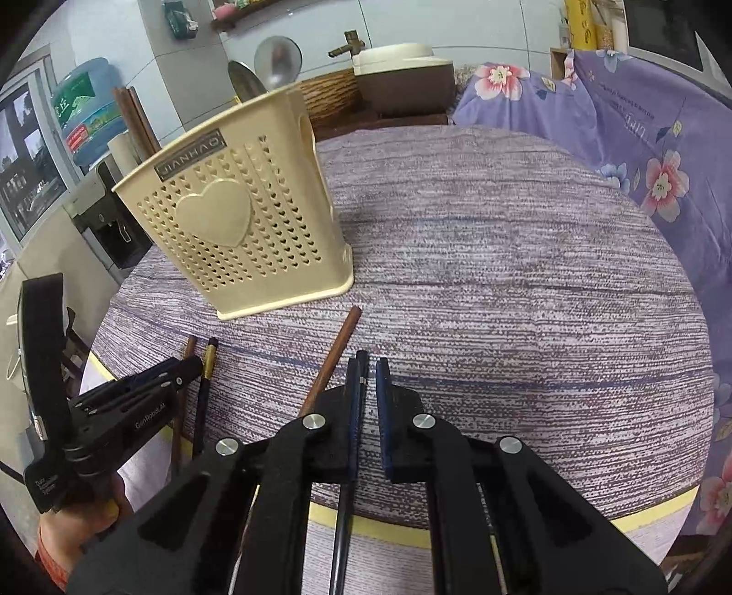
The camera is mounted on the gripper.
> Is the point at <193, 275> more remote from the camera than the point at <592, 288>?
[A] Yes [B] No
A
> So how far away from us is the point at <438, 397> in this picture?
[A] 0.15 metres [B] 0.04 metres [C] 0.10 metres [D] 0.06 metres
A
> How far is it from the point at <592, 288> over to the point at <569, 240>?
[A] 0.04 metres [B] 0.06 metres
B
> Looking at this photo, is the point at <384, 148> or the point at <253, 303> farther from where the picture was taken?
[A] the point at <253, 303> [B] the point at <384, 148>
B
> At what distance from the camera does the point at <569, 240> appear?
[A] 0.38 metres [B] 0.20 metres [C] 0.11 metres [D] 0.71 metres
B
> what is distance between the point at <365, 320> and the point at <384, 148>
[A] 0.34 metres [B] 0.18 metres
A
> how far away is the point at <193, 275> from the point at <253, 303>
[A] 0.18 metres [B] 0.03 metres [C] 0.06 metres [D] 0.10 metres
C
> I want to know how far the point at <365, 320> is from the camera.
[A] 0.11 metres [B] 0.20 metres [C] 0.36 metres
B
